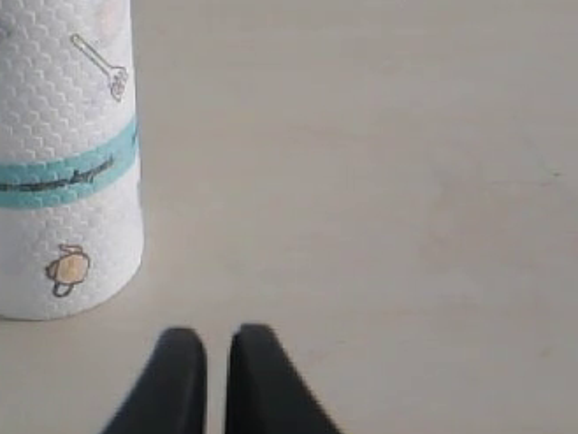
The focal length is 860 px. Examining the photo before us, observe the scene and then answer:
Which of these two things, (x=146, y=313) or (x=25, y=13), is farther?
(x=146, y=313)

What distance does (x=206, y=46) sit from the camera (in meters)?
0.563

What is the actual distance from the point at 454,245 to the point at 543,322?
0.056 meters

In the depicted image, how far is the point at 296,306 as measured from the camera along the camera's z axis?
37.9 cm

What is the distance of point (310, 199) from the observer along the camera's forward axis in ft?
1.435

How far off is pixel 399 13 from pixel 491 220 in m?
0.231

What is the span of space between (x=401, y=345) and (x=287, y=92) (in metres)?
0.207

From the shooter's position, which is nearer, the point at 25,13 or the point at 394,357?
the point at 25,13

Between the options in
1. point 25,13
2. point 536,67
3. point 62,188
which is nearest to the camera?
point 25,13

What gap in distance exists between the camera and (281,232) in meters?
0.417

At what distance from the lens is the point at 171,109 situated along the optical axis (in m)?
0.500

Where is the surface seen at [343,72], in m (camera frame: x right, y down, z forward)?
(0.034, -0.090, 0.540)

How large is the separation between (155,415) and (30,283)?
0.916 feet

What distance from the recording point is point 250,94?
1.694 ft

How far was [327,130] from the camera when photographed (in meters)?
0.488

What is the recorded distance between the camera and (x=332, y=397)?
0.341 metres

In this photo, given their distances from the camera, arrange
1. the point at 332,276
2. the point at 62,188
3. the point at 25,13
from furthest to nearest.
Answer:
the point at 332,276 → the point at 62,188 → the point at 25,13

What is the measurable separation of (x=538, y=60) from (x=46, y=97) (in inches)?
13.99

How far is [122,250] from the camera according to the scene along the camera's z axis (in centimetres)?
37.3

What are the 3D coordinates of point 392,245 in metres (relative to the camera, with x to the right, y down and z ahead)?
(0.048, 0.013, 0.412)

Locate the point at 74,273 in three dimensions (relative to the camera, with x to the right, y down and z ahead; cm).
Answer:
(-8.9, 2.3, 35.8)

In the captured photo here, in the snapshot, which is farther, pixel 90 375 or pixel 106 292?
pixel 106 292

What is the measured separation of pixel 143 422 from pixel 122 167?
265mm
